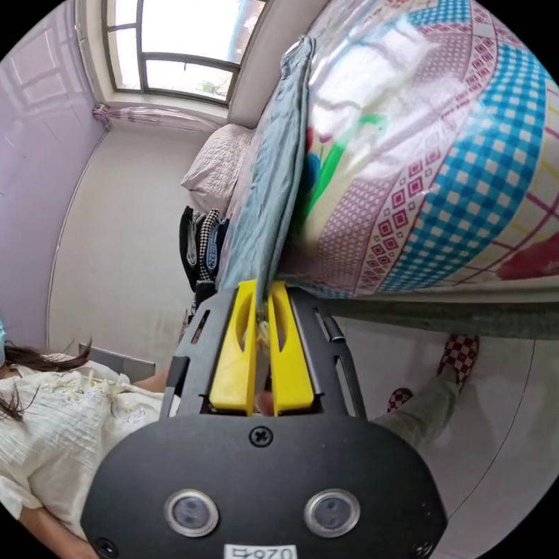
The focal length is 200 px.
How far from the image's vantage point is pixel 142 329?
1.818m

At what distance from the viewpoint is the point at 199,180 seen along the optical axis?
1725mm

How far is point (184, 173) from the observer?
192.5cm

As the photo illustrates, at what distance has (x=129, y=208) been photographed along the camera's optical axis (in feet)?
5.666

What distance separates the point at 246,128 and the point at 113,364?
2994 millimetres

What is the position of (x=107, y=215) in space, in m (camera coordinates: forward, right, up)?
(1.630, -1.870, 0.738)

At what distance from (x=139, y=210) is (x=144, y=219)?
12.5 centimetres

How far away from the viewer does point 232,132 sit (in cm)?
170.4

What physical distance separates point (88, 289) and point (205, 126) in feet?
7.178

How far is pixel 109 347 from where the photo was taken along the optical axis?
1.664 m

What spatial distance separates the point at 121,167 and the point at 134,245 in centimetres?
98.2

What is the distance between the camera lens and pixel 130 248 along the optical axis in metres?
1.757

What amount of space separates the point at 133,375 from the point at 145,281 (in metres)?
1.114

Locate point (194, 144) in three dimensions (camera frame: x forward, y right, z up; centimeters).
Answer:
(193.0, -97.6, 161.0)

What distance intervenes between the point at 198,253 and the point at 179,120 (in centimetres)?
175.3

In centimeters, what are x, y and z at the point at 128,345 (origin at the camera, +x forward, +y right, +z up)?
(175.2, -167.8, -72.1)

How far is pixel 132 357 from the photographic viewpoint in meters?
1.766

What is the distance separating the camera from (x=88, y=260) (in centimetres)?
156.8
